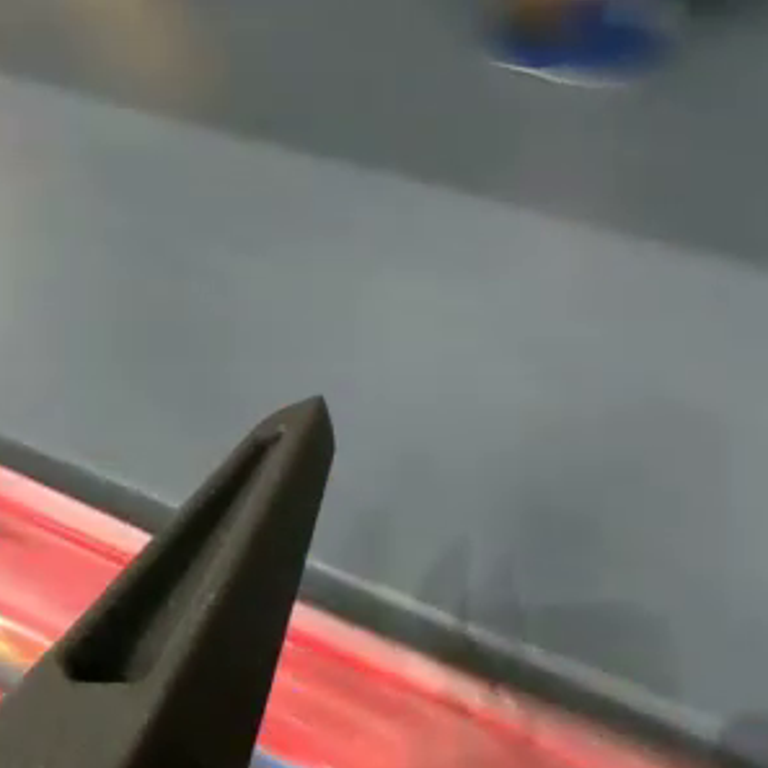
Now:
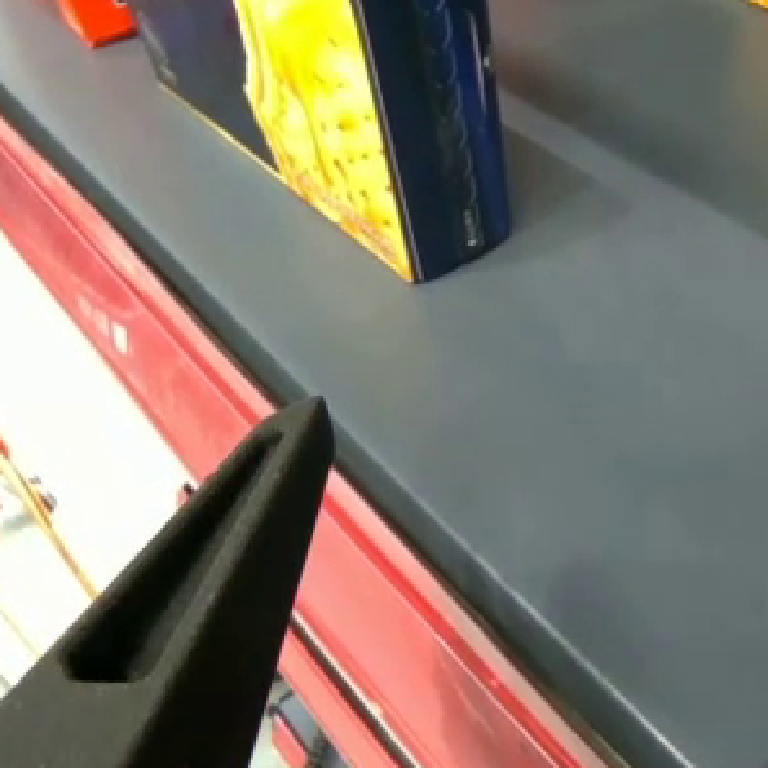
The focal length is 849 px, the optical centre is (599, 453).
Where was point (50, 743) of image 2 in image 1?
on the gripper
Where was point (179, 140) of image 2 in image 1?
out of view
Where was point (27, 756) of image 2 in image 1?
on the gripper
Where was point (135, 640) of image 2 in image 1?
on the gripper
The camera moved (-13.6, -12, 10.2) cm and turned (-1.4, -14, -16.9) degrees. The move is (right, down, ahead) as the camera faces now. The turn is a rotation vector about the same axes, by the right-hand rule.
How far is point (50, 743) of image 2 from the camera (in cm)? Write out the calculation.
Match in image 1: it moves with the camera, so can't triangulate
Depth by eye ≈ 6.9 cm
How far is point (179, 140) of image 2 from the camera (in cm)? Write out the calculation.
Match in image 1: out of view, so can't triangulate
Depth by eye ≈ 27.7 cm
